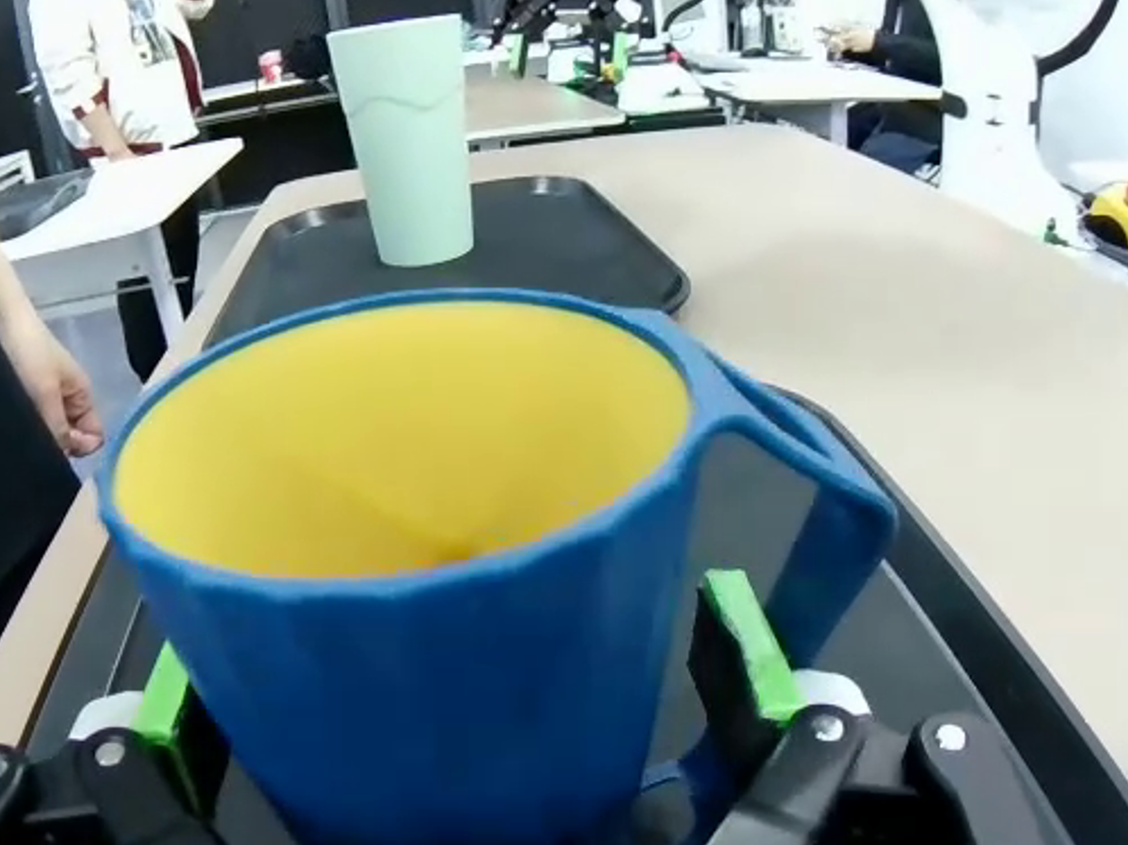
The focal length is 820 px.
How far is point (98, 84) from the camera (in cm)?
174.4
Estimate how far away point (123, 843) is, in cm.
7.6
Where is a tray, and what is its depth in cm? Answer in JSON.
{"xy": [547, 234], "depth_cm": 56.6}
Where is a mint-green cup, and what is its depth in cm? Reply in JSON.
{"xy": [402, 66], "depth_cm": 47.4}
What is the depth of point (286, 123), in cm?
411.1
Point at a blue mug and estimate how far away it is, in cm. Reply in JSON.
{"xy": [395, 660], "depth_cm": 7.3}
